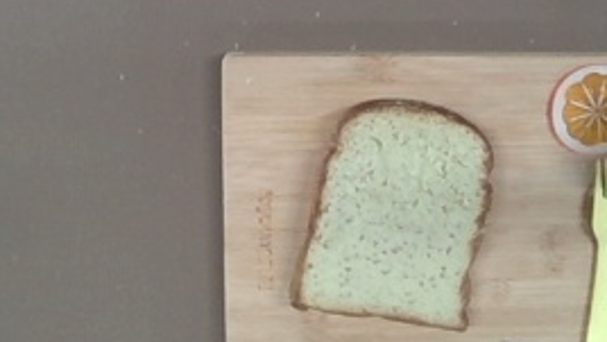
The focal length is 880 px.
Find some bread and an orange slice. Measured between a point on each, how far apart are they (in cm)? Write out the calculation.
Bread: pixel (404, 195), depth ≈ 54.8 cm
Orange slice: pixel (596, 98), depth ≈ 55.1 cm
Gap in the image plane ≈ 13.6 cm
Depth gap = 55.1 - 54.8 = 0.3 cm
Distance = sqrt(gap in the image plane^2 + depth gap^2) = sqrt(13.6^2 + 0.3^2) = 13.6 cm
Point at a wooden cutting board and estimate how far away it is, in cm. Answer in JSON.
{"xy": [284, 100], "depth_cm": 55.1}
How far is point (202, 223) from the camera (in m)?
0.58
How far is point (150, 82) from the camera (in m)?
0.56
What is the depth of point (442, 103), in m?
0.55
